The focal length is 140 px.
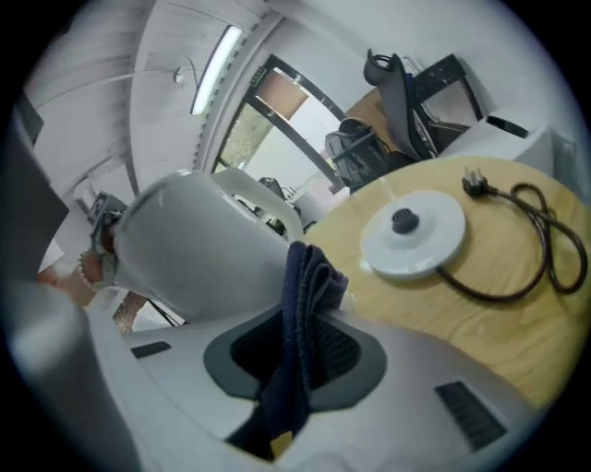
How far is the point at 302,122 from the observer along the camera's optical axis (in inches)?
78.37

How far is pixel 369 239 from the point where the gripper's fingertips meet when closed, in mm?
147

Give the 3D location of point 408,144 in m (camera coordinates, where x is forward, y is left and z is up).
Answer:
(0.527, -0.569, 0.461)

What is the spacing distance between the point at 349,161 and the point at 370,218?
633 millimetres

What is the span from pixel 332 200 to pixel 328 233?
7.551ft

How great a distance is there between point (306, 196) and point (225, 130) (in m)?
2.320

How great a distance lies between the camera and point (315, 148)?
89.17 inches

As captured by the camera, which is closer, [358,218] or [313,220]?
[358,218]

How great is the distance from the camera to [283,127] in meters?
2.116

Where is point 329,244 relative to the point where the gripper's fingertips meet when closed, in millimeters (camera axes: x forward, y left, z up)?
(190, -75, 28)

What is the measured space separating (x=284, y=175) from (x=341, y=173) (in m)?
2.210

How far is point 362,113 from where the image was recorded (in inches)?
54.68

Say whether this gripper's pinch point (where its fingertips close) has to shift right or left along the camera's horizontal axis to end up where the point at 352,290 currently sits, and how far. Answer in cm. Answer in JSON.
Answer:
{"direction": "right", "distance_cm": 8.1}

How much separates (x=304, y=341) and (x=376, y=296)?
109 mm

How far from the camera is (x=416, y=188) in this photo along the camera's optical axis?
19.1cm

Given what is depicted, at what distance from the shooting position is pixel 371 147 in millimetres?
554

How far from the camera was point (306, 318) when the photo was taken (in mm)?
83

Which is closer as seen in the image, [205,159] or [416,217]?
[416,217]

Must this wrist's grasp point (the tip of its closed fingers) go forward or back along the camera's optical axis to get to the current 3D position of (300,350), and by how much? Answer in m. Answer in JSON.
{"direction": "back", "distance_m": 0.031}

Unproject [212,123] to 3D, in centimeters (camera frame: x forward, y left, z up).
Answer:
(195.0, 160.6, 208.5)

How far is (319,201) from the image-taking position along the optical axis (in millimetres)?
2172

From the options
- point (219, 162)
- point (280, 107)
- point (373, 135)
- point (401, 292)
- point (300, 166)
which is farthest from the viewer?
point (219, 162)

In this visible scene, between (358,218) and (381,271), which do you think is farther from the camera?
(358,218)

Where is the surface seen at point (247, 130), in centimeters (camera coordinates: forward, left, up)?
(231.3, 102.6, 207.4)

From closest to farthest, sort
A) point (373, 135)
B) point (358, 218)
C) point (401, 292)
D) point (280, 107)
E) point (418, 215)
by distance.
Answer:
point (401, 292) → point (418, 215) → point (358, 218) → point (373, 135) → point (280, 107)

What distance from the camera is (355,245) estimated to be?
230 millimetres

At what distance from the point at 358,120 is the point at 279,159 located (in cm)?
226.6
